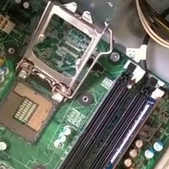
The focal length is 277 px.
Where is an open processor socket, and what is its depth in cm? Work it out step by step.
Pixel: (26, 107)
Endpoints: (5, 100), (44, 124)
Span in pixels = sqrt((44 - 5)^2 + (124 - 100)^2) = 46 px
Real span: about 3.9 cm
Depth = focal length * real span / span in pixels = 277 * 3.9 / 46 = 23.5 cm
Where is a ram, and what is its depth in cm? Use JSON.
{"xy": [129, 138], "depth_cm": 21.0}
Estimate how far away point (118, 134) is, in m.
0.233
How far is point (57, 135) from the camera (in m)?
0.239
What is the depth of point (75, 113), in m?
0.238
